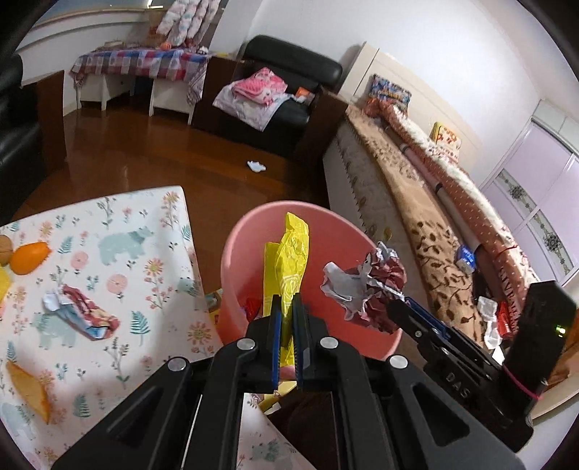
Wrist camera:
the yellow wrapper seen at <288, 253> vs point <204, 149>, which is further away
point <204, 149>
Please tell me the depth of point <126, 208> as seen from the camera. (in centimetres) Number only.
21
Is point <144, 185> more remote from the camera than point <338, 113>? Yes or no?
no
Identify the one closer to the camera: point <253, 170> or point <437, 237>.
point <437, 237>
